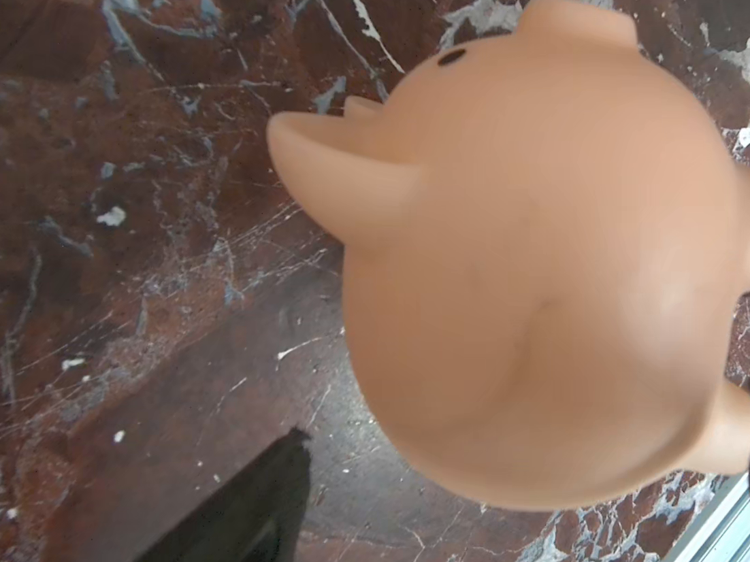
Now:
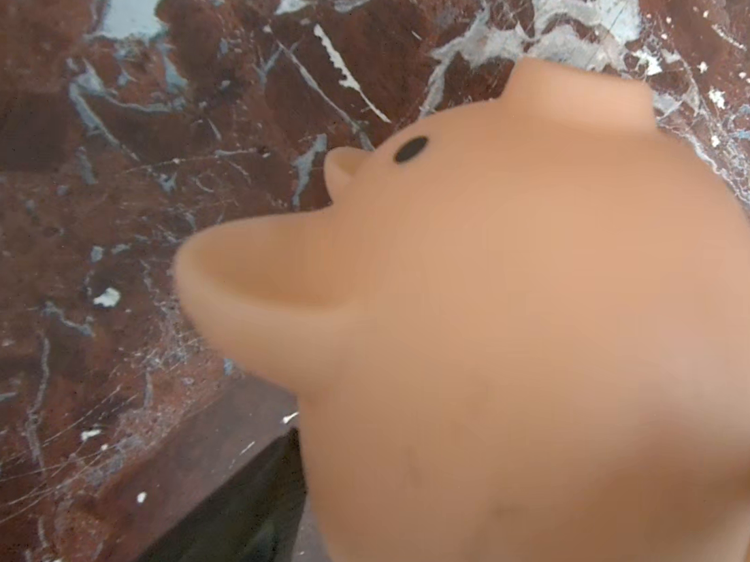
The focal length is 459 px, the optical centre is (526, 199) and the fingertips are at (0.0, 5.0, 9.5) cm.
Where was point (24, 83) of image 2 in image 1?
out of view
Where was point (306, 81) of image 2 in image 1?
[332, 26]
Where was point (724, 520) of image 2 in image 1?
[708, 339]
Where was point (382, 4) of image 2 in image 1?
out of view
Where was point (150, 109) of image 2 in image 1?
[182, 32]
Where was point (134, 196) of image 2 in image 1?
[154, 116]
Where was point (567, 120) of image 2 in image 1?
[582, 35]
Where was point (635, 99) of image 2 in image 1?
[630, 30]
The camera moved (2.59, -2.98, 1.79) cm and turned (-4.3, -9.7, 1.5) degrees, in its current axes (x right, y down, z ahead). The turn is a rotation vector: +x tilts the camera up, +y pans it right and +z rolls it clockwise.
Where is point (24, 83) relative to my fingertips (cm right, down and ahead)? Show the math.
Same point in image 1: out of view, so can't triangulate
Depth ~ 11.8 cm
Right of the camera ~ -13.0 cm
Down from the camera ~ -2.8 cm
From the fingertips = (right, down, depth) - fingertips = (-13.0, -2.8, 11.8) - (0.0, 5.0, 9.5) = (-13.0, -7.8, 2.3) cm
Between the fingers? no
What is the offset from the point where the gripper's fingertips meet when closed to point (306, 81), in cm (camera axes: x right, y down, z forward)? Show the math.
Same point in image 1: (332, 26)
Lens distortion: small
Corrected for the turn = (332, 26) rotated by (4.3, 9.7, -1.5) degrees = (409, 0)
Parallax in x = 409 - 306 = 103 px
Pixels from centre = 409 - 526 = -117 px
Depth = (focal length * move right - pixels from centre * move ahead) / parallax = (459 * 2.59 - (-117) * 1.79) / 103 = (1188.81 - (-209.43)) / 103 = 1398.24 / 103 = 13.6 cm
Right of the camera ~ -6.5 cm
Down from the camera ~ -3.3 cm
From the fingertips = (right, down, depth) - fingertips = (-6.5, -3.3, 13.6) - (0.0, 5.0, 9.5) = (-6.5, -8.3, 4.1) cm
Between the fingers? no
